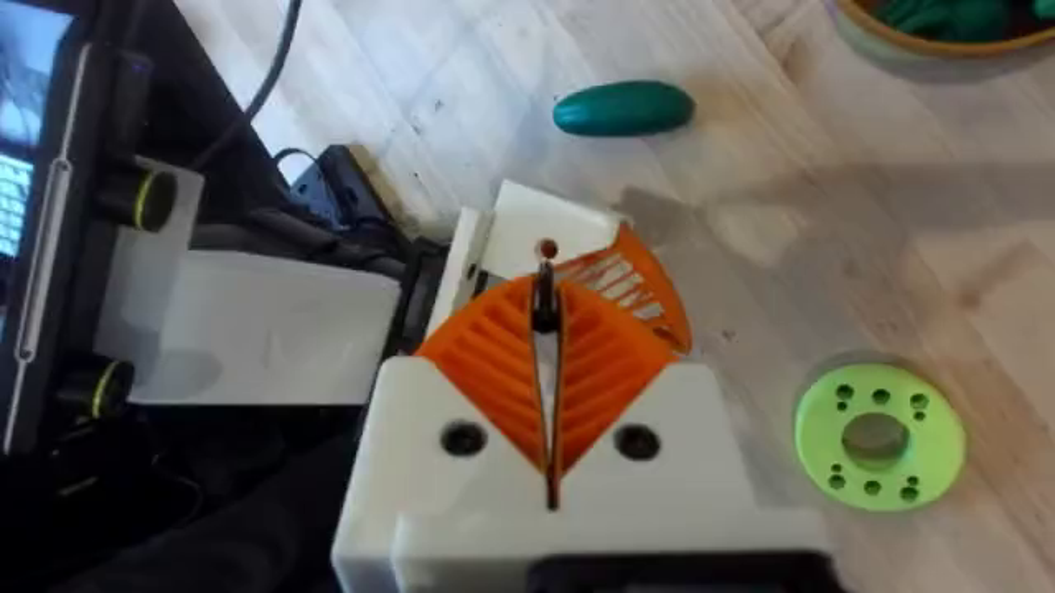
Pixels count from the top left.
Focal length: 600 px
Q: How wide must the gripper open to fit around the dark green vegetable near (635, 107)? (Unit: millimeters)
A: 32
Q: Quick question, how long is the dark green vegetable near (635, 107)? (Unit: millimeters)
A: 89
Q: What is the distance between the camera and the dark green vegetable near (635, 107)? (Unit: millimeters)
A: 377
